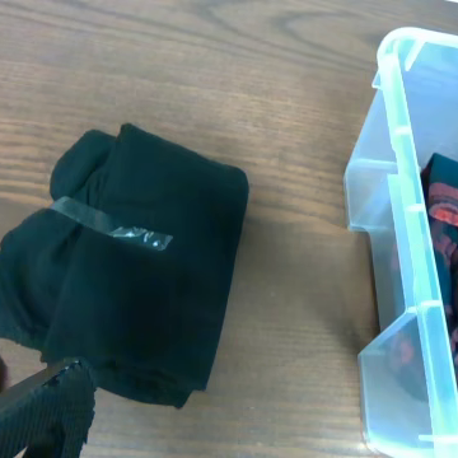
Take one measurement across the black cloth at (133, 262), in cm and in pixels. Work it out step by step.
True size ≈ 13.5 cm
Edge pixels: (27, 220), (225, 300)
Apparent size = √((225 − 27)² + (300 − 220)²) = 214 px
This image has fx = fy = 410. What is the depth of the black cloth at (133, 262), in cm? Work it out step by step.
Distance = focal length × true size / apparent size = 410 × 13.5 / 214 = 25.9 cm
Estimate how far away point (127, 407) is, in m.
0.266
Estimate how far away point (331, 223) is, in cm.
35.7
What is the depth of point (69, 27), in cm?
39.4
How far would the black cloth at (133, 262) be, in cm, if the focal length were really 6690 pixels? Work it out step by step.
Distance = focal length × true size / apparent size = 6690 × 13.5 / 214 = 422.0 cm
